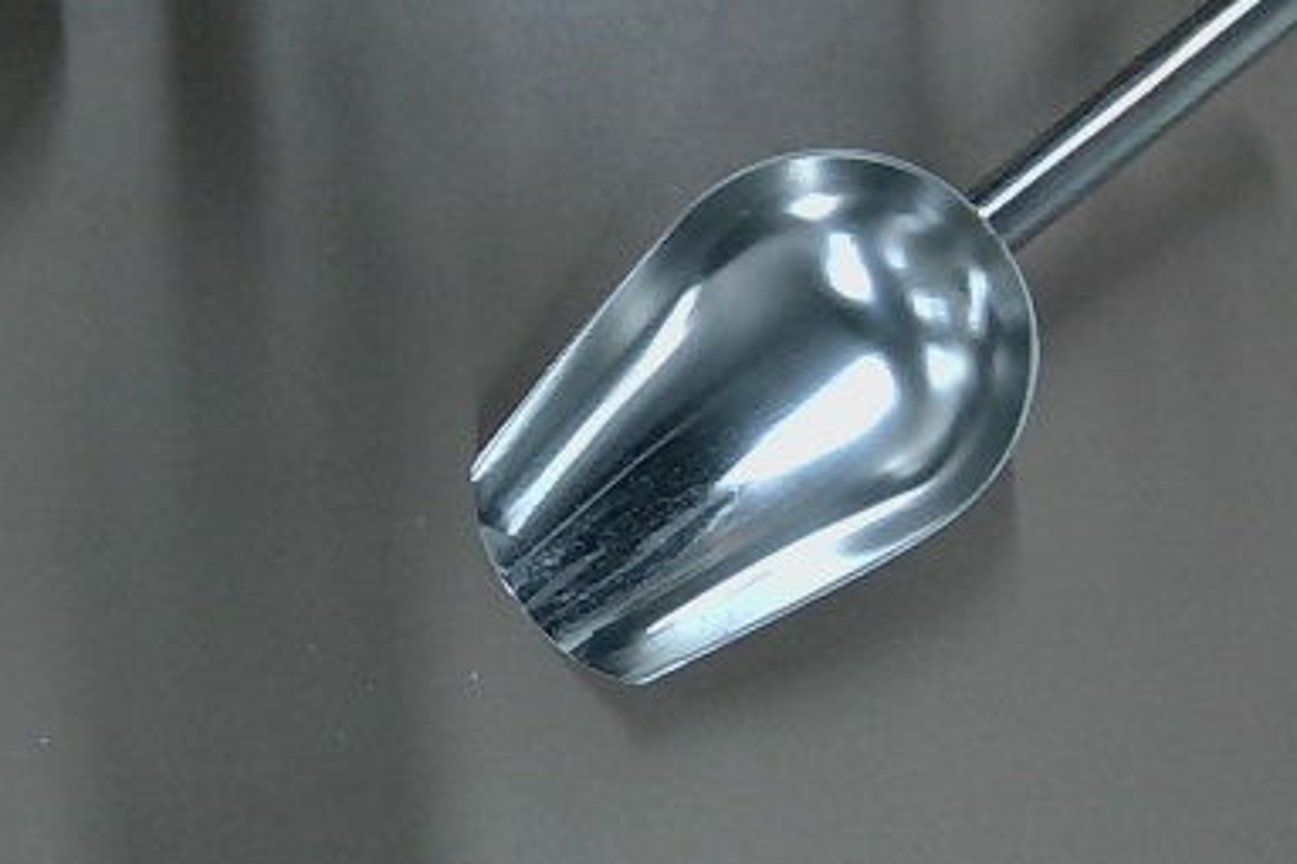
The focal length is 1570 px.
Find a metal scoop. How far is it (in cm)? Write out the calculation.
Location: (763, 415)
Edges: (846, 150), (1007, 455)
Size in pixels = √((1007 - 846)² + (455 - 150)²) = 345 px
Physical size ≈ 8.2 cm
Distance = focal length · physical size / size in pixels = 1570 · 8.2 / 345 = 37.3 cm
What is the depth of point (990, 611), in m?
0.41
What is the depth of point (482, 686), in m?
0.41
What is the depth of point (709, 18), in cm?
42.0
